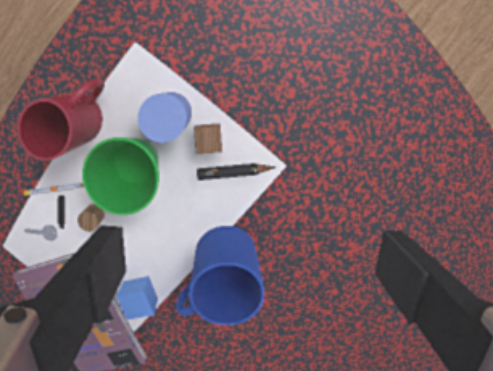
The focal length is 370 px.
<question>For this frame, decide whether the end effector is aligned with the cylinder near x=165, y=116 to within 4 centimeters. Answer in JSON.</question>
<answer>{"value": false}</answer>
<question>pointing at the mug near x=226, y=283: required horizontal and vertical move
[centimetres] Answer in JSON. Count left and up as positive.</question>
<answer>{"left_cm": 0.6, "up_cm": -21.5}</answer>
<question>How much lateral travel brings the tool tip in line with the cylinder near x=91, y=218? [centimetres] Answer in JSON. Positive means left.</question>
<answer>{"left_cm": 18.0}</answer>
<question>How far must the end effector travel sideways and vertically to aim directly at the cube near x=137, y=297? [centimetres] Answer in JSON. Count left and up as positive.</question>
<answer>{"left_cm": 12.5, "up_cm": -22.3}</answer>
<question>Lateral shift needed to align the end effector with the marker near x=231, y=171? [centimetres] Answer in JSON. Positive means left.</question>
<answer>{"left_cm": 0.2}</answer>
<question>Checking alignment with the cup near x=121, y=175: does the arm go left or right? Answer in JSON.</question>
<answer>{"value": "left"}</answer>
